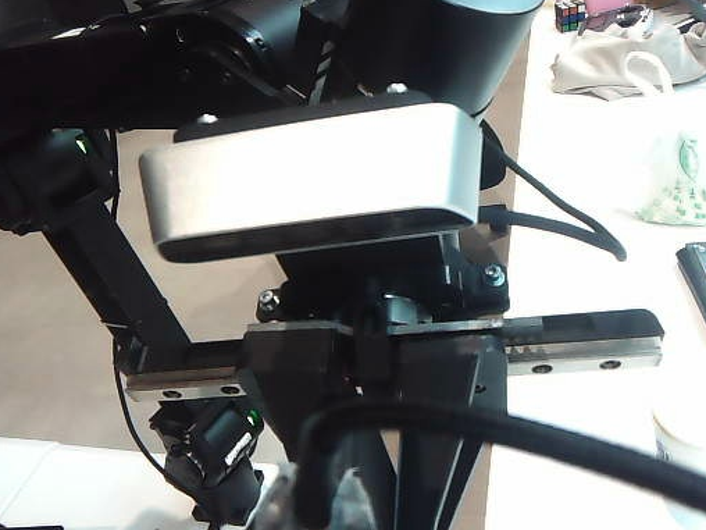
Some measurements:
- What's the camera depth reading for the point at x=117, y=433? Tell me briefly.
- Maybe 180.9 centimetres.
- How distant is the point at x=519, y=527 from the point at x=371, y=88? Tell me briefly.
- Roughly 46.8 centimetres.
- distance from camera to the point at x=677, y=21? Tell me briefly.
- About 125.8 centimetres.
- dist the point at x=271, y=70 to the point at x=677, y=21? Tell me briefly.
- Around 129.0 centimetres.
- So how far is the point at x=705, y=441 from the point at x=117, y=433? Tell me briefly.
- Somewhere around 165.5 centimetres.
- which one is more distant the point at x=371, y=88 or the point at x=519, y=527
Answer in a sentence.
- That's the point at x=519, y=527.
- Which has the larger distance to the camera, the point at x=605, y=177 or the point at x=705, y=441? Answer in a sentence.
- The point at x=605, y=177 is further away.
